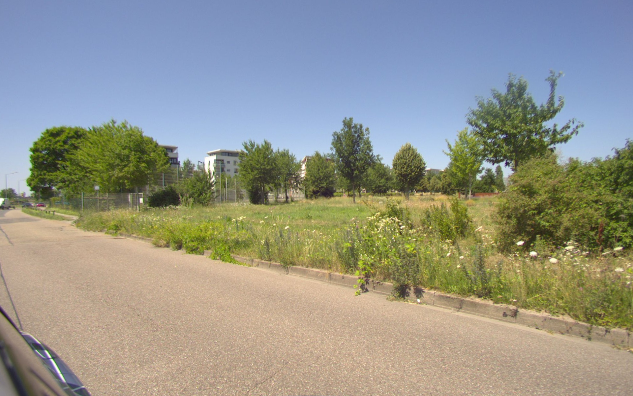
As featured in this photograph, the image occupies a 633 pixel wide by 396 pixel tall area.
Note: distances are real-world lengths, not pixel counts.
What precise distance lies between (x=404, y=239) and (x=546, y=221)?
3040mm

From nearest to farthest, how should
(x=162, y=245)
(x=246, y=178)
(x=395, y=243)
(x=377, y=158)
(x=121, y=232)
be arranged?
(x=395, y=243) → (x=162, y=245) → (x=121, y=232) → (x=377, y=158) → (x=246, y=178)

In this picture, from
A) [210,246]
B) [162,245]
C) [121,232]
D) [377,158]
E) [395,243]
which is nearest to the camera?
[395,243]

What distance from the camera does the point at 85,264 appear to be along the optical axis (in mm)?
7851

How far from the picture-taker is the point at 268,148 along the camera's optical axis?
45.0m

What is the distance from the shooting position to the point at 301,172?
60341 millimetres

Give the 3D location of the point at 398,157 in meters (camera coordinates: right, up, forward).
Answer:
(11.86, 5.21, 45.09)

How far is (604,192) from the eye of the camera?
20.8 feet

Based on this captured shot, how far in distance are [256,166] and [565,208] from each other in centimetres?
4033

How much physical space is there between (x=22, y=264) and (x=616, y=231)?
1294 cm

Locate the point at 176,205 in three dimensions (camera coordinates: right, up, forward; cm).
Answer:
(-1180, -71, 2863)

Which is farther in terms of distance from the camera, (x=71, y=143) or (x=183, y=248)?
(x=71, y=143)

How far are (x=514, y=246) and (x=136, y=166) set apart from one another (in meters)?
26.4

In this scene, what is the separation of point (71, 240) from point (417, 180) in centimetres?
3989

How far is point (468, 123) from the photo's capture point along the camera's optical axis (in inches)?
506

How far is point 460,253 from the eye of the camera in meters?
6.83

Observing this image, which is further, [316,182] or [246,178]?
[316,182]

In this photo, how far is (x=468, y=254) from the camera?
6.99m

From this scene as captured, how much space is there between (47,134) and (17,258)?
59.9 metres

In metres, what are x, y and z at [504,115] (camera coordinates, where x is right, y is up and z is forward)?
(6.69, 2.77, 11.43)

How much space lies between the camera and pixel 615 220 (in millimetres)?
6164

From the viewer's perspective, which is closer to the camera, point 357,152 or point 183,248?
point 183,248

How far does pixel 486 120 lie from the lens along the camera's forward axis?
11778 mm
